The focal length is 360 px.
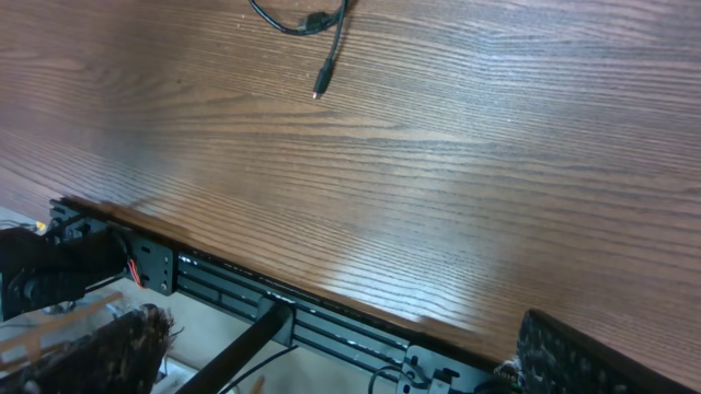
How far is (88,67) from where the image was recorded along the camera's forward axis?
0.48 metres

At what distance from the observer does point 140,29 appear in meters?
0.43

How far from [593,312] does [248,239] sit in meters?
0.36

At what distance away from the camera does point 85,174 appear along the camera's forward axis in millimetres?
521

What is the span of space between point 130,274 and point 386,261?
35.8 centimetres

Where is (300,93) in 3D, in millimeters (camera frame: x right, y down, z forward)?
(-48, -105, 368)

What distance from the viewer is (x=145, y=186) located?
0.48 metres

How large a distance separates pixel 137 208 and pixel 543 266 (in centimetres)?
50.2

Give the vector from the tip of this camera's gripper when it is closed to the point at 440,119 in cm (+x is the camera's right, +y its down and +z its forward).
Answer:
(8.5, -10.3, 22.7)

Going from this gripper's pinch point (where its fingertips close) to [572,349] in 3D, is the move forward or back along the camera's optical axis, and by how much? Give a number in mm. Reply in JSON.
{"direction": "back", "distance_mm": 21}

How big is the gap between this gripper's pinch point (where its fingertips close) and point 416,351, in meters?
0.29

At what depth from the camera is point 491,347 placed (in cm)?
34.3

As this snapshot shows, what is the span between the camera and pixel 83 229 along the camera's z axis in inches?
19.43

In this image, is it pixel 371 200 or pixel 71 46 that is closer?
pixel 371 200

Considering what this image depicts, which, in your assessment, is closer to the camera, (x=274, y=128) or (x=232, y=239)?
(x=274, y=128)

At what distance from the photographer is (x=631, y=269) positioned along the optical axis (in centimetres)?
28.8

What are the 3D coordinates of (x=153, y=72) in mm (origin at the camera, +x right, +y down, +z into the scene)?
(-239, -152, 436)

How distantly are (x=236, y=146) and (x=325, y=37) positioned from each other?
15.9 cm

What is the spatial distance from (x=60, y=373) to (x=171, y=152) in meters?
0.43

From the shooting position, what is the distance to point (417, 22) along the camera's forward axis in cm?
31.3

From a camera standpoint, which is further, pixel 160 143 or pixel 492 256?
pixel 160 143

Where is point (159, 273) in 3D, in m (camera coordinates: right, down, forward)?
(-0.244, 0.101, 0.459)

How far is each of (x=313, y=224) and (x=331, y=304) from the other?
0.09 metres

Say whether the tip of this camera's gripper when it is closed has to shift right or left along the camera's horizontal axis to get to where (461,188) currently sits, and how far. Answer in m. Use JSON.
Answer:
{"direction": "right", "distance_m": 0.106}

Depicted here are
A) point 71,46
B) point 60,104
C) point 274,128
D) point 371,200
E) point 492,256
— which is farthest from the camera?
point 60,104

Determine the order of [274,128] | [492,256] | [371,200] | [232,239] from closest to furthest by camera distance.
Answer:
1. [492,256]
2. [371,200]
3. [274,128]
4. [232,239]

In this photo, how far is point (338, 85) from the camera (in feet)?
1.15
